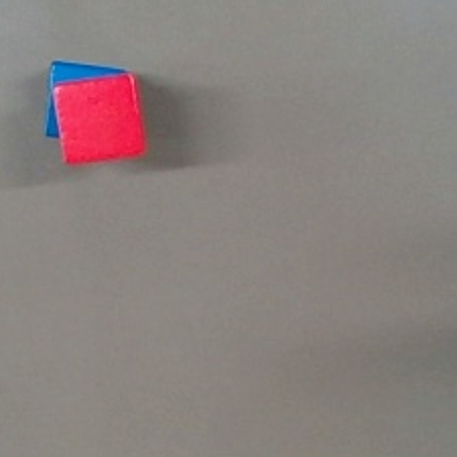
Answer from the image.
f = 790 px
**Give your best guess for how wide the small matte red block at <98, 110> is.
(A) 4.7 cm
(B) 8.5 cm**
(A)

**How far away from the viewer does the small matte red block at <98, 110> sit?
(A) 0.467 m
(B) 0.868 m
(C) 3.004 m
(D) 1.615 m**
(A)

